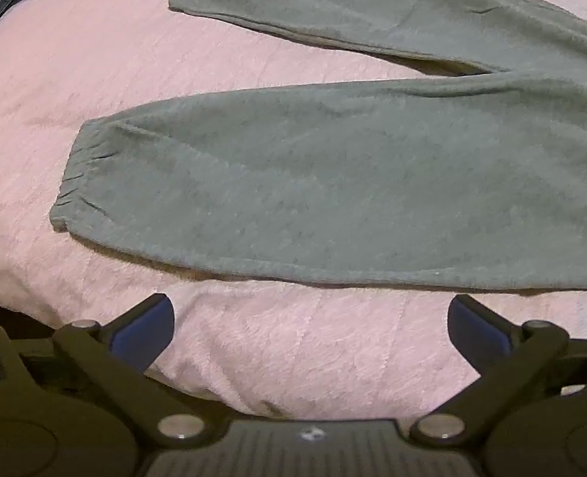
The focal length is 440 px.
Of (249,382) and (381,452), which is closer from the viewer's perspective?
(381,452)

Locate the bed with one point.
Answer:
(27,100)

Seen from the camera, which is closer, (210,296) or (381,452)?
(381,452)

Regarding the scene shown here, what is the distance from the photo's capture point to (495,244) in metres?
0.39

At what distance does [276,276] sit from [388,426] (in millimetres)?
328

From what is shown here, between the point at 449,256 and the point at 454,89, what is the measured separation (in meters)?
0.19

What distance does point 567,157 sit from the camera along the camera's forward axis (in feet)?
1.36

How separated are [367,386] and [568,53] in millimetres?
503

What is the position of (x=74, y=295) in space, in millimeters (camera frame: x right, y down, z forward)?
(-218, 59, 398)

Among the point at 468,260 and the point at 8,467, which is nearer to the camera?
the point at 8,467

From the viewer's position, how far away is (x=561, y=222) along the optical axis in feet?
1.30

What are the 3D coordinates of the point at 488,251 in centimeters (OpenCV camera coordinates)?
(18.5, 1.4, 39.2)

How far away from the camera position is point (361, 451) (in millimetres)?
60

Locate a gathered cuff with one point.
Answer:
(79,184)

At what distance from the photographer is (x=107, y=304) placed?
15.47 inches

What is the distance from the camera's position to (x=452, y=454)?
57 mm

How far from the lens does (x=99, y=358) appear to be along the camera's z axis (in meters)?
0.09

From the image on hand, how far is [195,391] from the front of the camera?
380 millimetres

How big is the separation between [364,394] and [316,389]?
4.0 centimetres
